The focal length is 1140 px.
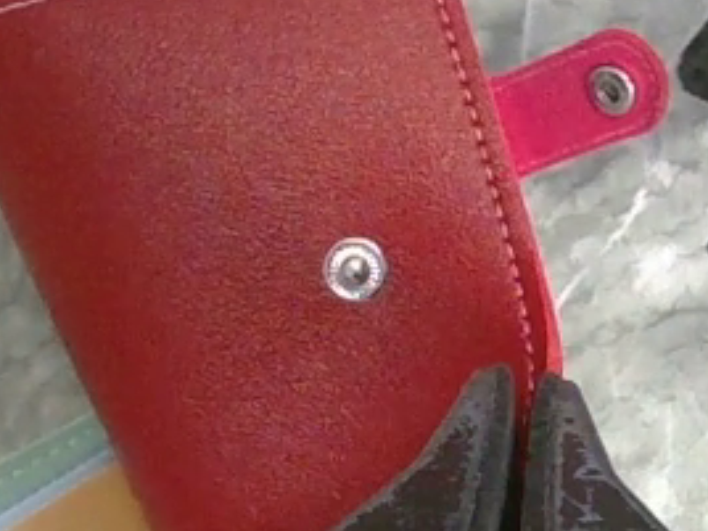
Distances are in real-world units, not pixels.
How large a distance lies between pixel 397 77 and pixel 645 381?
0.13 m

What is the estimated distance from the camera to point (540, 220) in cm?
24.7

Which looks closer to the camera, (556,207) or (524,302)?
(524,302)

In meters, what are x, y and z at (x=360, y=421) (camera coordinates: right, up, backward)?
(0.002, -0.022, -0.164)

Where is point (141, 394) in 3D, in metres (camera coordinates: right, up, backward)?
(-0.029, -0.018, -0.169)

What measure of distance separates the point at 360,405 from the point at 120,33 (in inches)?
2.38

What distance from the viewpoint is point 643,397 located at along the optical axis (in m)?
0.26

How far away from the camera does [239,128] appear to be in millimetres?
165

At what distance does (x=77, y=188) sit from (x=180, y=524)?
0.05 meters

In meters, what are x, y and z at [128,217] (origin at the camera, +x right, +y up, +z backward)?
(-0.030, 0.007, -0.166)

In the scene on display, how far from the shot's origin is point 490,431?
117mm

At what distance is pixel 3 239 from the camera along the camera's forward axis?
0.631ft

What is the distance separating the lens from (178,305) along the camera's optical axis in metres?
0.17

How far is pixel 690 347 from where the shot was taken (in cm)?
27.0

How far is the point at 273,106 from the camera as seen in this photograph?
16.5 cm

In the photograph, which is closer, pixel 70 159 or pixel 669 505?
pixel 70 159

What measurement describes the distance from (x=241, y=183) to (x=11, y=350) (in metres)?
0.05

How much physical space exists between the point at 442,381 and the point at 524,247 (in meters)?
0.02

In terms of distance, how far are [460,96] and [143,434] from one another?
2.59 inches

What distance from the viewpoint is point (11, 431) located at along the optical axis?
0.627 feet
